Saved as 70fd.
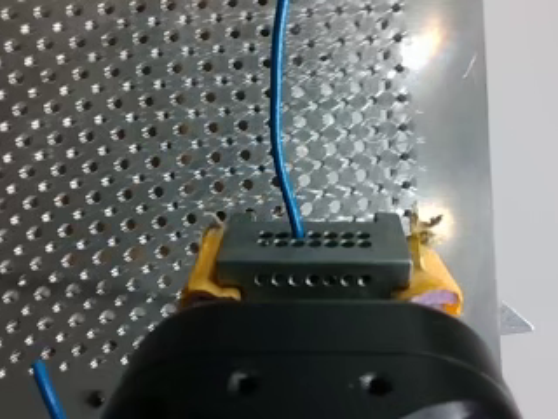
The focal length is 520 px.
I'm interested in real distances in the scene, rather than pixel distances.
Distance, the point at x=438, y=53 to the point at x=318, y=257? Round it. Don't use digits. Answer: Twenty-nine centimetres
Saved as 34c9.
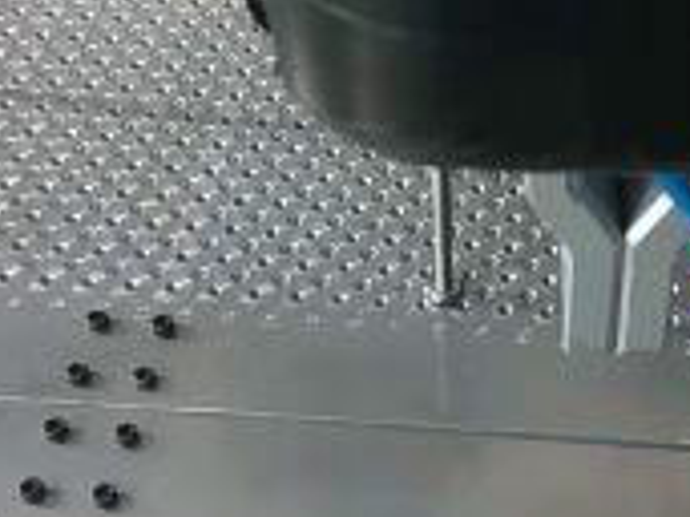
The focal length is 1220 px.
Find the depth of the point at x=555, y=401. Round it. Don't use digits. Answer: Fifty-four centimetres
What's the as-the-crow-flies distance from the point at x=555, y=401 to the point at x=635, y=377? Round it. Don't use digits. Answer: Four centimetres
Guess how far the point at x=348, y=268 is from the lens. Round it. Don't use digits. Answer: Sixty-one centimetres
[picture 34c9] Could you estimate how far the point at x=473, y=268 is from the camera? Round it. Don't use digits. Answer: Sixty centimetres
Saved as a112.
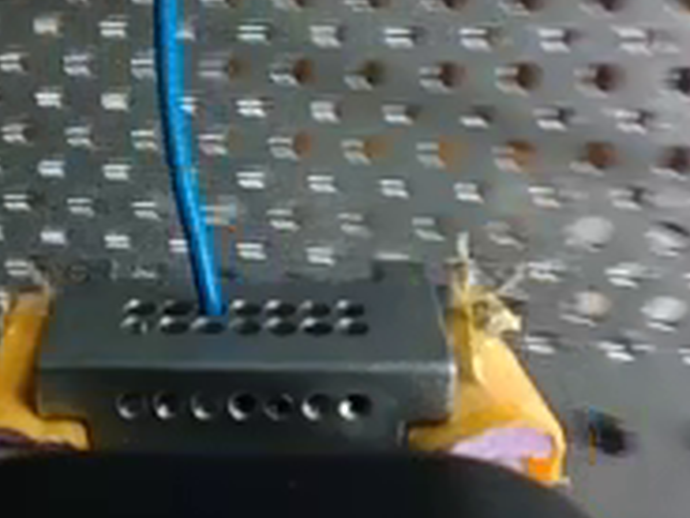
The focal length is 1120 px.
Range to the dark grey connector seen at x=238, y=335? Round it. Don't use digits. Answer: Twelve centimetres
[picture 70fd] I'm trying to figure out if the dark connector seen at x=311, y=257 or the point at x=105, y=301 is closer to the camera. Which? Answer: The dark connector seen at x=311, y=257
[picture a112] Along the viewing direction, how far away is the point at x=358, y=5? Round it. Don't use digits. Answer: Thirty centimetres
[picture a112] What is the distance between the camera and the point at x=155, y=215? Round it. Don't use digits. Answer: Thirty-two centimetres
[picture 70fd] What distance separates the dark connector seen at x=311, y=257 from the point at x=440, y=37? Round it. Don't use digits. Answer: Twenty-nine centimetres
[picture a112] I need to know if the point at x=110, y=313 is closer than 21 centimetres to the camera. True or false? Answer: True
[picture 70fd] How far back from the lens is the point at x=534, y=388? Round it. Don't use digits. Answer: Thirty-nine centimetres
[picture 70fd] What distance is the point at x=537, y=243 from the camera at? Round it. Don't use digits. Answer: Thirty-eight centimetres
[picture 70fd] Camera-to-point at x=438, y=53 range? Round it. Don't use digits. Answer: Thirty-six centimetres
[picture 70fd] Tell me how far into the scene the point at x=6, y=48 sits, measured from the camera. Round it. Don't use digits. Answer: Thirty-five centimetres
